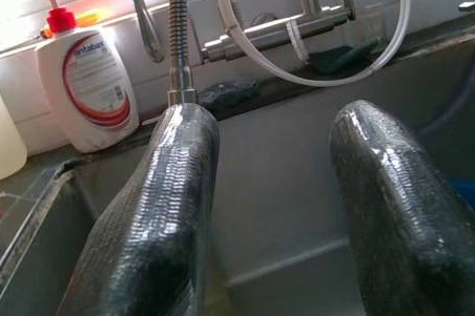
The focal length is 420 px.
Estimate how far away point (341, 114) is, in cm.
9.6
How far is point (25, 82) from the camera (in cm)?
50.9
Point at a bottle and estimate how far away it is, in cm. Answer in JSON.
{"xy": [86, 84], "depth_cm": 46.1}
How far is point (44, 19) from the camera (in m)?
0.57
